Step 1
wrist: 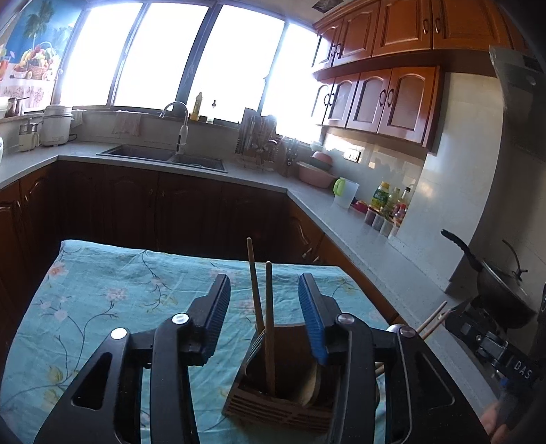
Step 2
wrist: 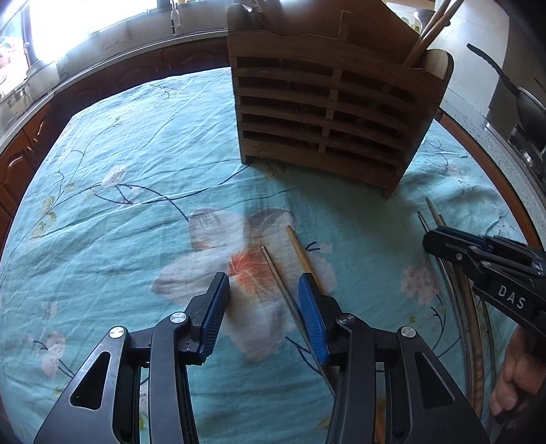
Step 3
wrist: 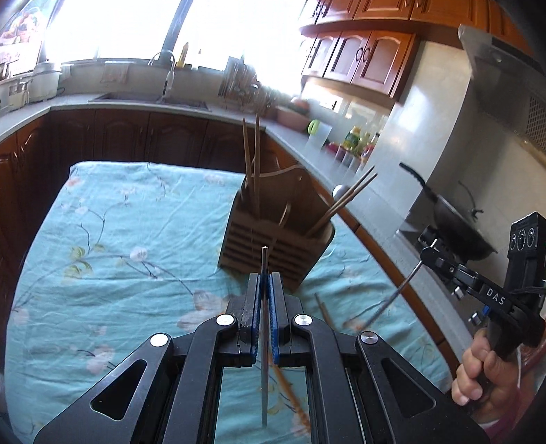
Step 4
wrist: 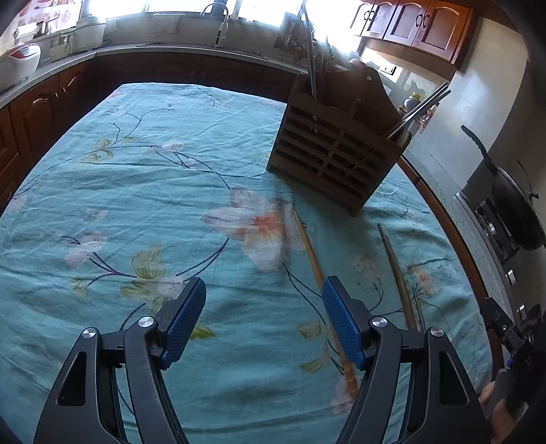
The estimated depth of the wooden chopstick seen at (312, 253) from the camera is 215 mm.
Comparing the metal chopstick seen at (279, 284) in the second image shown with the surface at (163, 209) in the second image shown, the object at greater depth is the surface at (163, 209) in the second image shown.
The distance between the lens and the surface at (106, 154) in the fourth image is 209 mm.
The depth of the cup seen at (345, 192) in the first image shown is 1212 mm.
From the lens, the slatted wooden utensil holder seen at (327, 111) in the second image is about 130 mm away.
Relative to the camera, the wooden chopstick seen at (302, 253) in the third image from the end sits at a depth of 139 mm.
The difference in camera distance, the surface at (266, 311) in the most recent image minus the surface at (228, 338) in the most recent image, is 23 mm.
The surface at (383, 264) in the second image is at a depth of 136 mm.
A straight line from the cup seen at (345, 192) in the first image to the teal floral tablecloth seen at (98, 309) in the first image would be 1247 mm long.
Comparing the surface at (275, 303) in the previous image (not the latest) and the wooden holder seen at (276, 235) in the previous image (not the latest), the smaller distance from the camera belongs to the surface at (275, 303) in the previous image (not the latest).
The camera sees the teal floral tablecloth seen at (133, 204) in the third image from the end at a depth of 153 mm.
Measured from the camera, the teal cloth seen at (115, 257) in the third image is 267 mm away.
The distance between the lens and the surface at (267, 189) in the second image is 169 mm.
